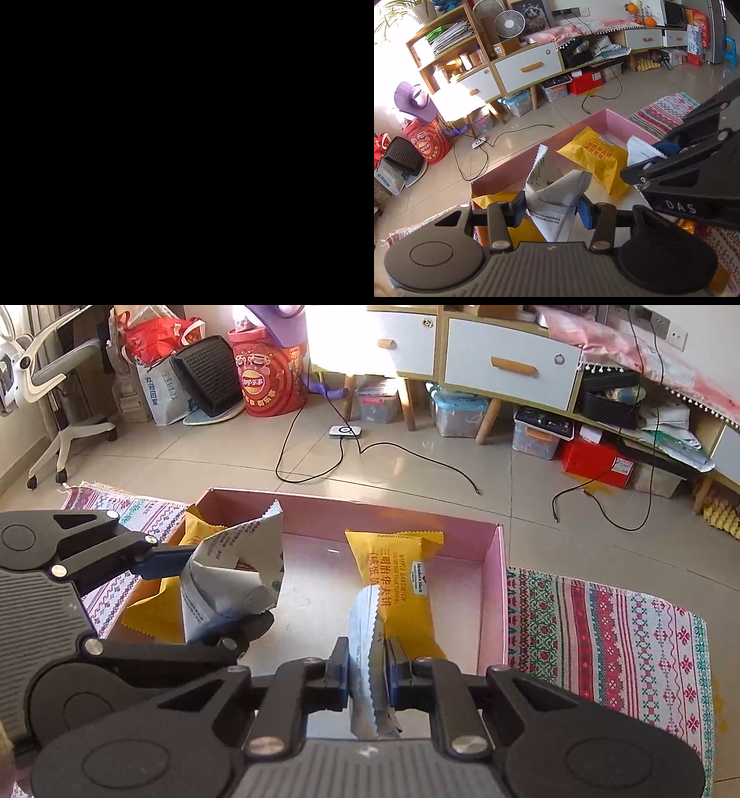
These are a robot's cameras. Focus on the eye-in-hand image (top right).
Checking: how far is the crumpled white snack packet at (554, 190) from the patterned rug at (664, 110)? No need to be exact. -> Approx. 318 mm.
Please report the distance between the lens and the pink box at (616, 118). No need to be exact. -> Approx. 253 mm.
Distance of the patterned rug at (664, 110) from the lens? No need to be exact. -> Approx. 296 mm.
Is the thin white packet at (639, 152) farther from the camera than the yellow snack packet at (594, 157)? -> Nope.
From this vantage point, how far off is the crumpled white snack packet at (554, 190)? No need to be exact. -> Approx. 126 mm.
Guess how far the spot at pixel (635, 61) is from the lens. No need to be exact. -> Approx. 1126 mm.
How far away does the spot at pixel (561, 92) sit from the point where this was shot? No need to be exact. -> Approx. 1068 mm.
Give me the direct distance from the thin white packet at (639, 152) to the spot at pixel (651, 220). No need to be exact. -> Approx. 65 mm.
